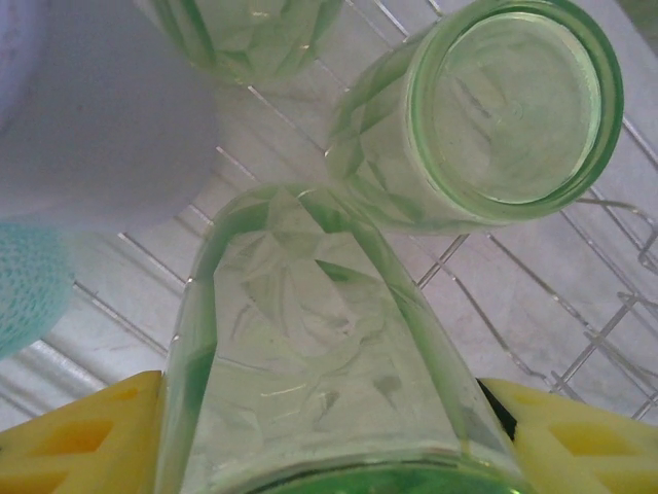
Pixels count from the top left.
| the surface at (x=198, y=246) distance to camera | 8.3 inches |
| the surface at (x=92, y=131) distance to camera | 3.1 inches |
| the surface at (x=16, y=179) distance to camera | 2.8 inches |
